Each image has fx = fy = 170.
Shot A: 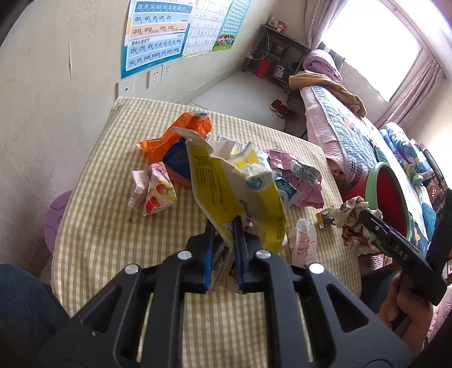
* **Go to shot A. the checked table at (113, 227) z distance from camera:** 18.3 cm
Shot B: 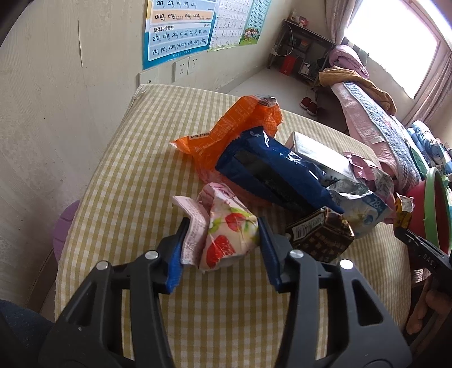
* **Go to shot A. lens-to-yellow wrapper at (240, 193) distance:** 9.7 cm
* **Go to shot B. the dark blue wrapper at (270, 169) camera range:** 14.0 cm
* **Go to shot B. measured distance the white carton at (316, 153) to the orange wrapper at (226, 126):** 9.7 cm
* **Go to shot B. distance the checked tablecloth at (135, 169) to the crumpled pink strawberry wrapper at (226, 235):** 12.2 cm
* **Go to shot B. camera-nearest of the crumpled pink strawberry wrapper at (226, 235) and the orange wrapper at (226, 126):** the crumpled pink strawberry wrapper
